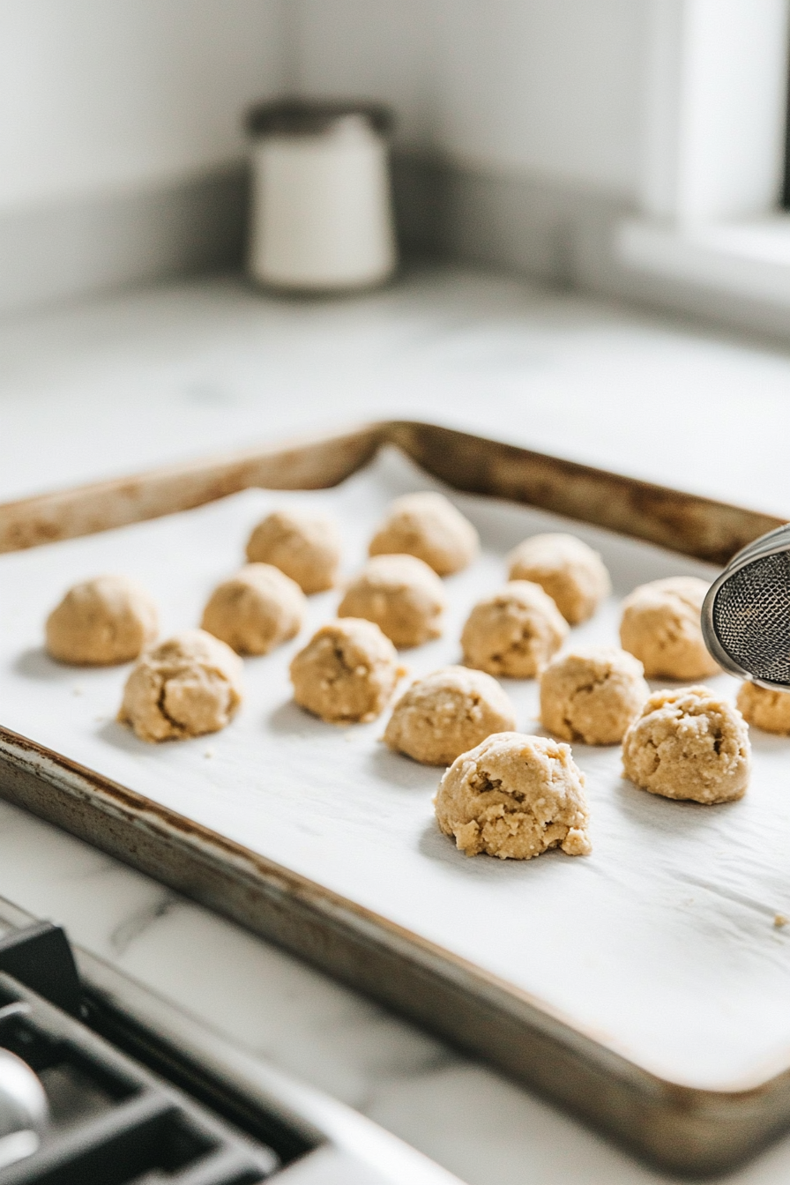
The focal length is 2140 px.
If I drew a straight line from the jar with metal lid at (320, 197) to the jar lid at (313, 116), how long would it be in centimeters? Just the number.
4.3

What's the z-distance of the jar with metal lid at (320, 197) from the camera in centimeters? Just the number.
116.3

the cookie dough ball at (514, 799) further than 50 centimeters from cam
yep

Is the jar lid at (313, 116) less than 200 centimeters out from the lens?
yep

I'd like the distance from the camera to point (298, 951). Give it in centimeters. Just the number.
67.9

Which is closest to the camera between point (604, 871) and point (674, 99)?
point (604, 871)

